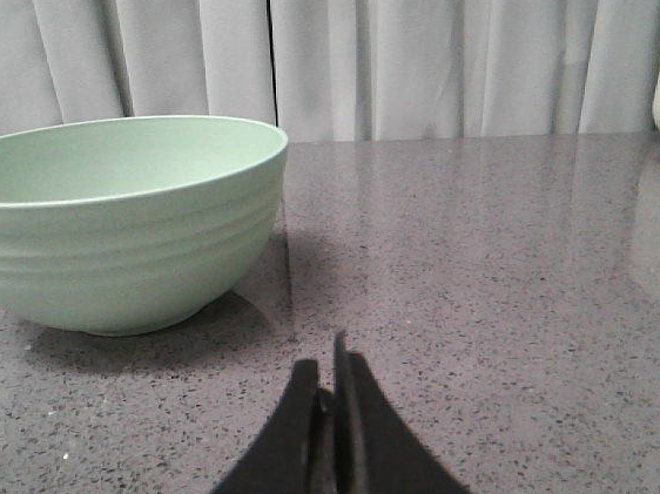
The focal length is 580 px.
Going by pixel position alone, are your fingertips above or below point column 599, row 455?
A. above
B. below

A

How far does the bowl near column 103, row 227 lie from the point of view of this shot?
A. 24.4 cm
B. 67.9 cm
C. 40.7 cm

A

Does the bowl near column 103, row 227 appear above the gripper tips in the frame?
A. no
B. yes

B

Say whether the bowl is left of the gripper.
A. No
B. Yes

B

